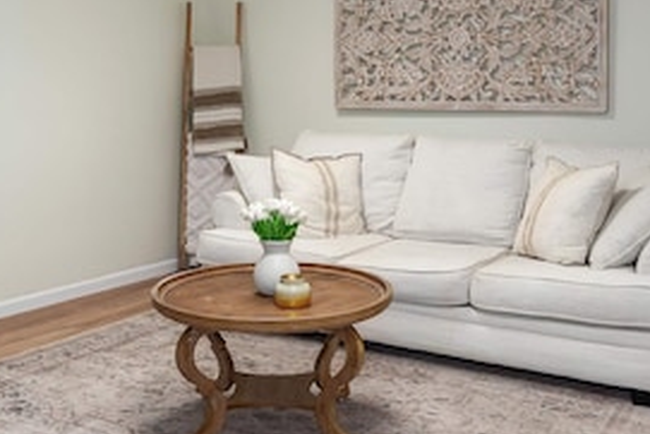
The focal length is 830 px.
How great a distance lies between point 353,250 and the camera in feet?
12.9

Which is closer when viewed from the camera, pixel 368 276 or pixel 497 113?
pixel 368 276

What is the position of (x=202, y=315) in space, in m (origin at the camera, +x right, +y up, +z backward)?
(-0.39, -0.30, -2.66)

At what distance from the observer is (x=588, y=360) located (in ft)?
10.7

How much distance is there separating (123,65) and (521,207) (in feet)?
8.17

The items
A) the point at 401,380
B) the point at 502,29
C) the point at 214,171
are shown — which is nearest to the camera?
the point at 401,380

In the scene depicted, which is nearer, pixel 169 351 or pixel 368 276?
pixel 368 276

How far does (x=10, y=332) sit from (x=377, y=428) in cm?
205

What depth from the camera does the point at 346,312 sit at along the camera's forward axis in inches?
106

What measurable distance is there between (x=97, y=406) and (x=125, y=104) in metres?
2.32

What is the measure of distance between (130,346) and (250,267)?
0.86 m

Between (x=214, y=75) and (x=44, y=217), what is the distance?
1419mm

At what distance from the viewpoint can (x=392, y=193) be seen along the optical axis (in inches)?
174

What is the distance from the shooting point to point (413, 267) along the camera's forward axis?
359 centimetres

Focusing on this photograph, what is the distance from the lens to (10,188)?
4.34m

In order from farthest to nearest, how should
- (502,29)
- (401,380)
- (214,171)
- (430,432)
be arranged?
1. (214,171)
2. (502,29)
3. (401,380)
4. (430,432)

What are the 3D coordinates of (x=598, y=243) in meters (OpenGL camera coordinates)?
(1.11, -0.10, -3.43)

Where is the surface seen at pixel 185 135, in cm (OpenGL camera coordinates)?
(-89, 53, -530)

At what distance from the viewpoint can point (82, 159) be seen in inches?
187

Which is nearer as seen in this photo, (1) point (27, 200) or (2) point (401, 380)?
(2) point (401, 380)

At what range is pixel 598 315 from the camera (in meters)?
3.21

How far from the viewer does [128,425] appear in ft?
9.75

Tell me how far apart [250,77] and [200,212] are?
94cm
